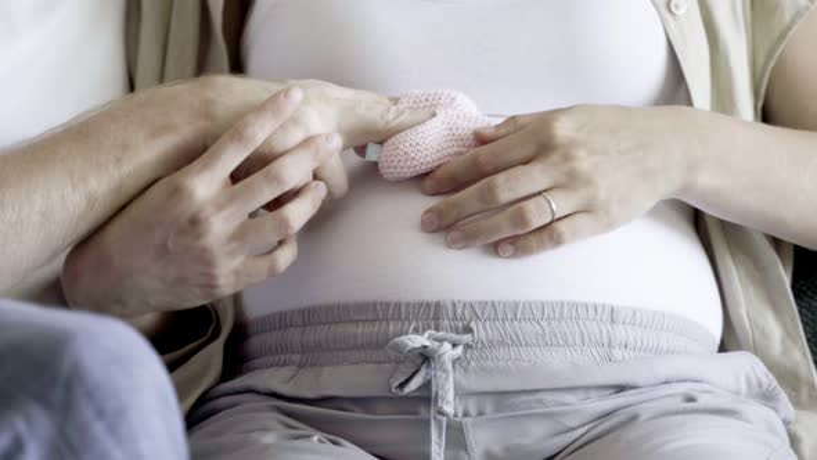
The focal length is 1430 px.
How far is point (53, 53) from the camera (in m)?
1.06
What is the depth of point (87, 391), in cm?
64.9
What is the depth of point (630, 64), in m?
1.08
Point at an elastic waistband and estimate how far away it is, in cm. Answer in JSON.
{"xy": [475, 322], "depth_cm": 95.8}
